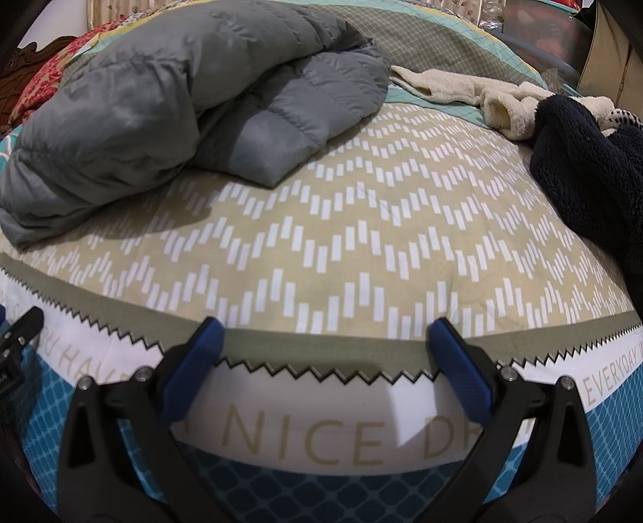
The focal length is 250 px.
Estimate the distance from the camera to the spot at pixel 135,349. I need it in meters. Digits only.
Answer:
0.092
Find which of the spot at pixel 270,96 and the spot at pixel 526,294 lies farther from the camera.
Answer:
spot at pixel 270,96
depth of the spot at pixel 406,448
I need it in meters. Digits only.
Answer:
0.073
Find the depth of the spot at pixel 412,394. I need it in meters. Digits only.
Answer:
0.089
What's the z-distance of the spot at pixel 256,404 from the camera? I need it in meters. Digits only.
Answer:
0.087
